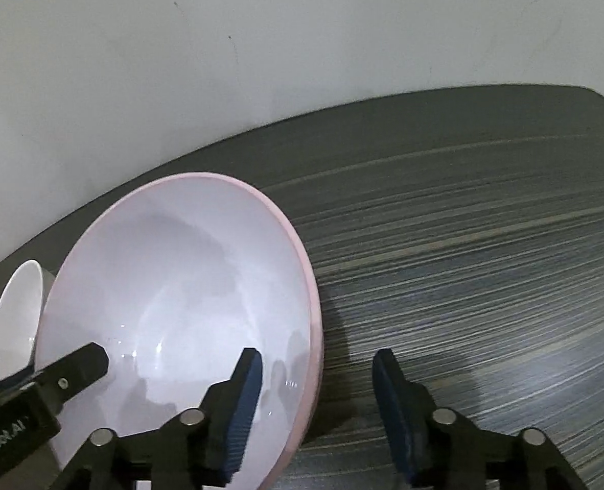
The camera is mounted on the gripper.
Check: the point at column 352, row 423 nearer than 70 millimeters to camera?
No.

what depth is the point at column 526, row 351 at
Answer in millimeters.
Approx. 125 millimeters.

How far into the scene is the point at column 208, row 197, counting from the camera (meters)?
Approx. 0.129 meters.

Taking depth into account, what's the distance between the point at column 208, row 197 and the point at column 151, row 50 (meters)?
Approx. 0.173 meters.

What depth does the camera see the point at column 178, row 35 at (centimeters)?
Approx. 19.1 centimeters.

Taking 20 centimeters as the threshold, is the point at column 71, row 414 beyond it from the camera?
No.

